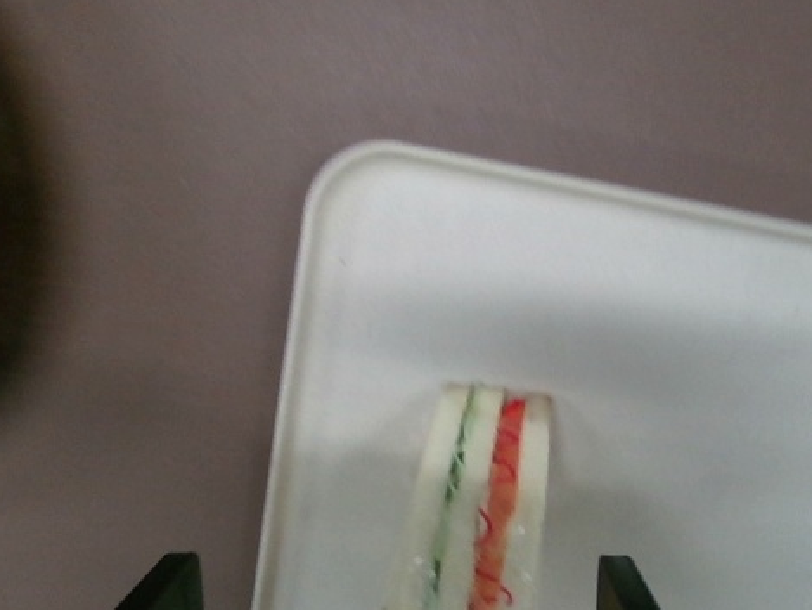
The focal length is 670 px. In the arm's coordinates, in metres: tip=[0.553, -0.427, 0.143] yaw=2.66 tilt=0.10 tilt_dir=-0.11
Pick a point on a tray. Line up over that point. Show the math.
Tray: pixel (779, 390)
Going straight down, the gripper lands at: (451, 413)
Gap right in the picture ~ 0.140 m
Gap up in the picture ~ 0.008 m
Picture right, in the arm's axes = (cos(yaw), sin(yaw)) = (cos(2.66), sin(2.66)) = (-0.886, 0.463)
Picture up, in the arm's axes = (-sin(yaw), cos(yaw)) = (-0.463, -0.886)
Move = gap right * picture right + gap up * picture up = 0.140 * (-0.886, 0.463) + 0.008 * (-0.463, -0.886) = (-0.128, 0.058) m
Target = tip + move = (0.553, -0.427) + (-0.128, 0.058) = (0.425, -0.369) m
Distance to move = sqrt((-0.128)**2 + 0.058**2) = 0.141 m
Lined up already (within 0.02 m)? 0.141 >= 0.02, so no
